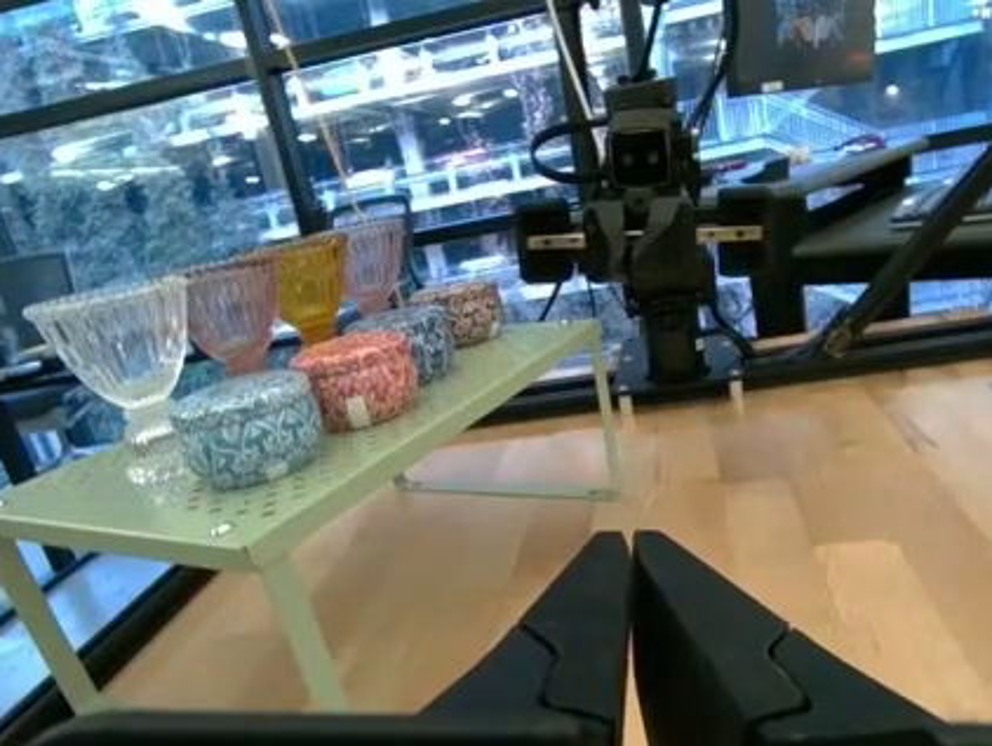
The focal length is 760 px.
### In this picture, the blue patterned holder @ (245,422) is left of the gripper or right?
left

### how far forward along the tool axis is the blue patterned holder @ (245,422) relative to the finger tips
8.2 inches

